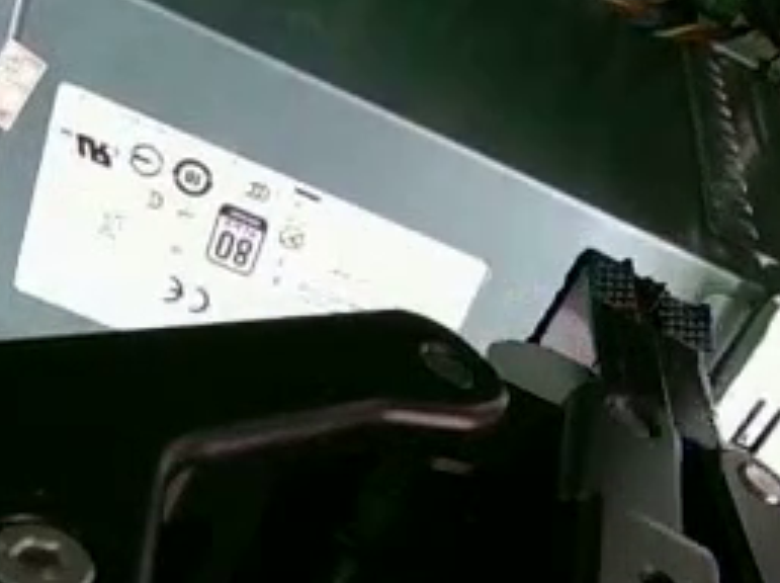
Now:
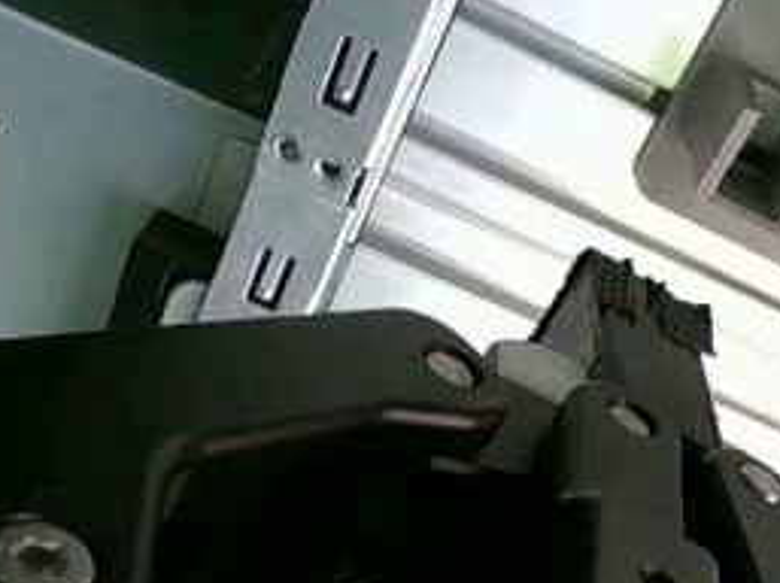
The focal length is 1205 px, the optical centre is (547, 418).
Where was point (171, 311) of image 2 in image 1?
hidden
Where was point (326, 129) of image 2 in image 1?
out of view
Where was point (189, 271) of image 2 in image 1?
hidden
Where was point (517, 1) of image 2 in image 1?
out of view
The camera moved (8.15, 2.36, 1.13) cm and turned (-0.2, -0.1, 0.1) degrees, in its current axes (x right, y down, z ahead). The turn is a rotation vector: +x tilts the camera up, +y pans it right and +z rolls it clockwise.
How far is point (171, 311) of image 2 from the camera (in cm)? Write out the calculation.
Same point in image 1: hidden, so can't triangulate
Depth by eye ≈ 20.4 cm
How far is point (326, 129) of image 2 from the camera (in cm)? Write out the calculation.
Same point in image 1: out of view, so can't triangulate
Depth by eye ≈ 18.2 cm
